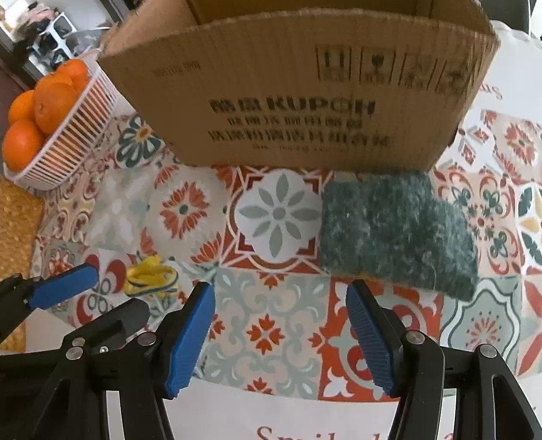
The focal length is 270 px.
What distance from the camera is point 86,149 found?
0.30 m

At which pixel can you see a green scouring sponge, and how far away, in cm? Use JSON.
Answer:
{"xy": [396, 231], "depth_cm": 17.3}

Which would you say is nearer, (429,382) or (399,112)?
(429,382)

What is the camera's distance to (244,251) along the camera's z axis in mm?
220

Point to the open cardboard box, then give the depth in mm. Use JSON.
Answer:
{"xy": [305, 101], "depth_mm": 145}

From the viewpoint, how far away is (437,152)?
0.16m

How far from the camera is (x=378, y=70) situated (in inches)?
4.35

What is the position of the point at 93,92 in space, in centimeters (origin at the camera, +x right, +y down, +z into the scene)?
(-24.1, -17.1, 26.9)

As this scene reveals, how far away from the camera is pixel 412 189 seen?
0.18 metres

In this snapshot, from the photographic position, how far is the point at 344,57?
0.355 feet

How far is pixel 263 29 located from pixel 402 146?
12.4 centimetres

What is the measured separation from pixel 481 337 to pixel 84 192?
18.22 inches

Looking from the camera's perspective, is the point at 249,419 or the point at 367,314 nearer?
the point at 367,314

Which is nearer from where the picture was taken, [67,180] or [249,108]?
[249,108]

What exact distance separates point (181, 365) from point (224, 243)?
6.12 inches

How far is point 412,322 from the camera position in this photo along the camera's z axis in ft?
0.57

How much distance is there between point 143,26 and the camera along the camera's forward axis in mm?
150

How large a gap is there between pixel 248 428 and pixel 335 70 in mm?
257

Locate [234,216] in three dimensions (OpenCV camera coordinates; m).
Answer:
(-0.032, -0.003, 0.231)
